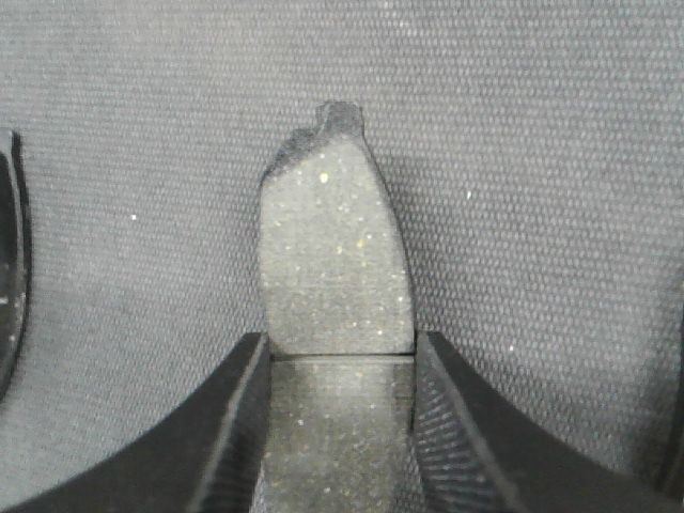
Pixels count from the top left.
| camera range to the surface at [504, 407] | 9 centimeters |
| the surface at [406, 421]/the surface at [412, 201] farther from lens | the surface at [412, 201] |
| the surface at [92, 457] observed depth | 18 centimeters |
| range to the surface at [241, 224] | 17 centimeters |
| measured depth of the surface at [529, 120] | 14 centimeters |
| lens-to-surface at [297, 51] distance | 16 centimeters |
